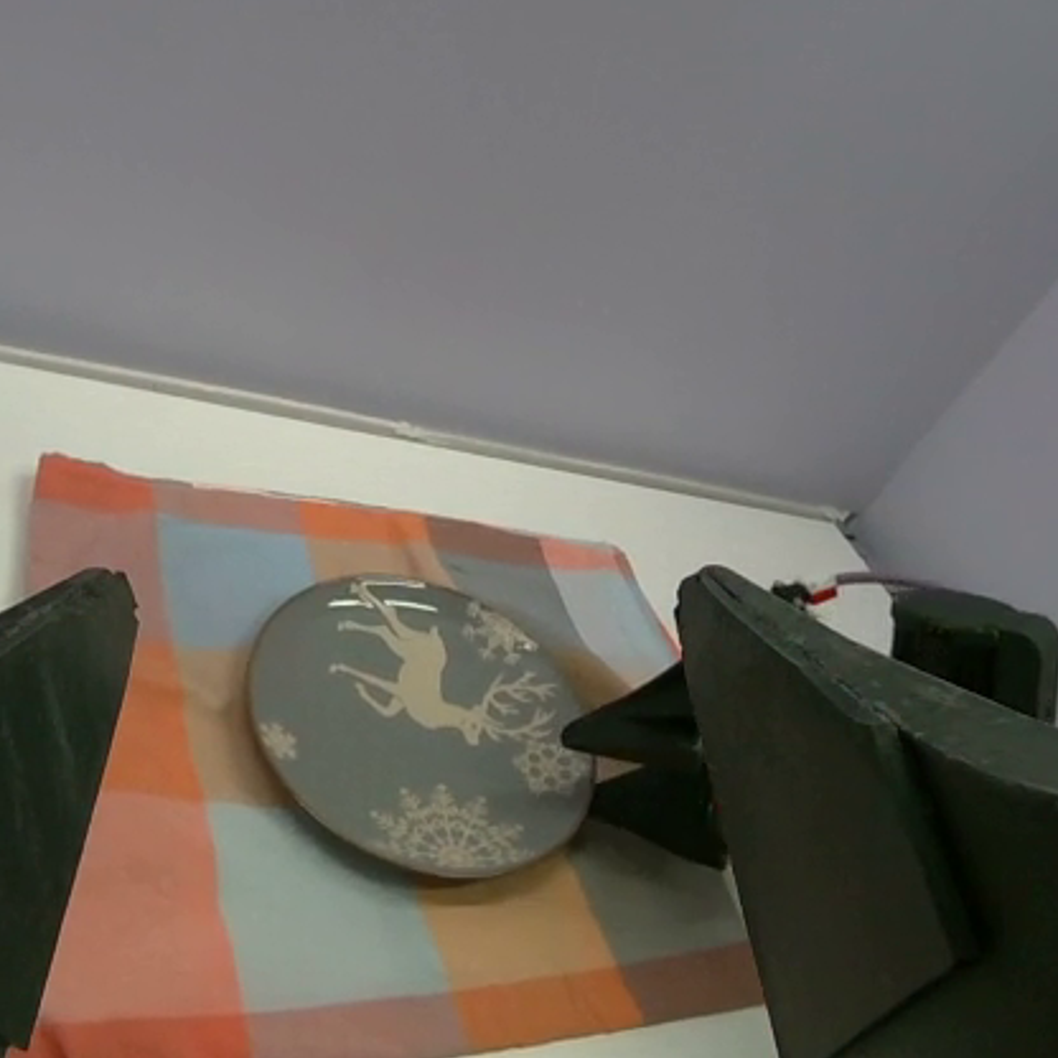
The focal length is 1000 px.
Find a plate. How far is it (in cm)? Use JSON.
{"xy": [413, 713], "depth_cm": 58.9}
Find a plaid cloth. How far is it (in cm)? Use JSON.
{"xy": [230, 939], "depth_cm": 44.1}
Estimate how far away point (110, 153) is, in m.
0.662
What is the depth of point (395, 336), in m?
0.811
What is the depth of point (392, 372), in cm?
83.3
